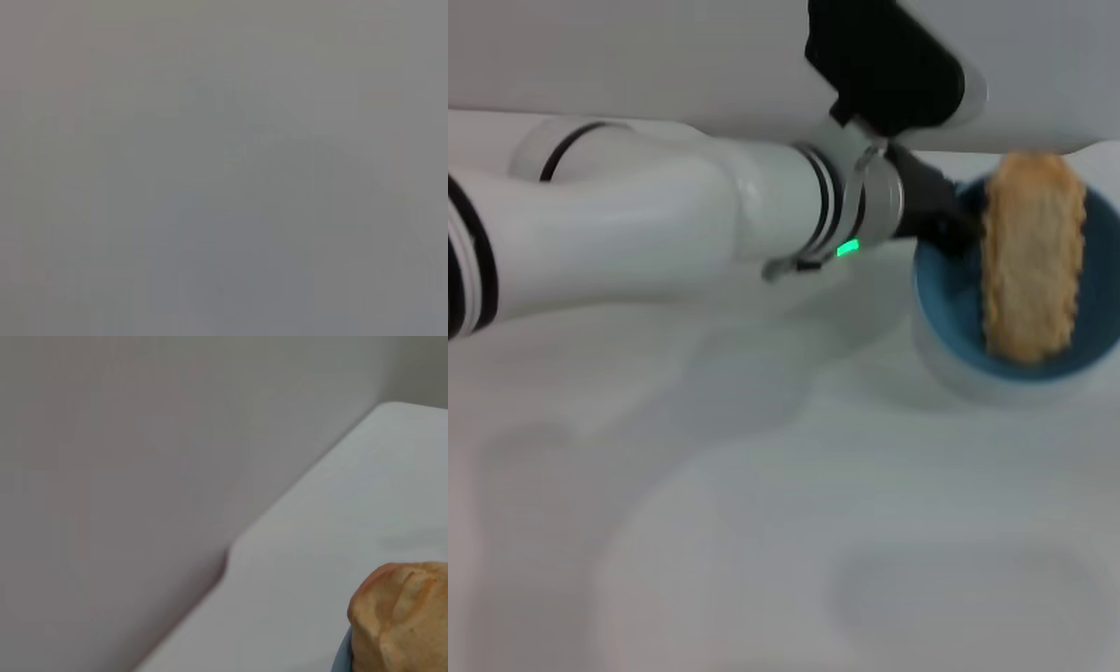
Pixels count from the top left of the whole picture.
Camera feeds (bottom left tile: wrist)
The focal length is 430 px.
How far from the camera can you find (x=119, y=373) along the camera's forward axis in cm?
28.8

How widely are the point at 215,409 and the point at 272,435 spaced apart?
10.2 centimetres

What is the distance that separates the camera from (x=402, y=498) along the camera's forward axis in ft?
1.526

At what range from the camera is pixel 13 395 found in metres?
0.240

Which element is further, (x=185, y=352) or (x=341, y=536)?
(x=341, y=536)

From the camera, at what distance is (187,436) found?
355mm

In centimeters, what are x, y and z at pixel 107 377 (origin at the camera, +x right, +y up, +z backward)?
(-7.3, 8.4, -28.2)

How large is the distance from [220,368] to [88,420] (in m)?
0.132

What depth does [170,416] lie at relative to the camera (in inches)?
13.15

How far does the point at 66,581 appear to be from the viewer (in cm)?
30.4

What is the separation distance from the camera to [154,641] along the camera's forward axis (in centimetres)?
39.5

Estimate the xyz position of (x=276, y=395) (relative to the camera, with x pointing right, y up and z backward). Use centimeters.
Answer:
(5.9, 11.3, -43.7)

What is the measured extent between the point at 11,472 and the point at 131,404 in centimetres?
9.4

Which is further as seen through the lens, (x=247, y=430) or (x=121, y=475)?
(x=247, y=430)

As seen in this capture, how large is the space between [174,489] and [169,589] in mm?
97

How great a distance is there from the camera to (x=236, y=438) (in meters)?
0.405
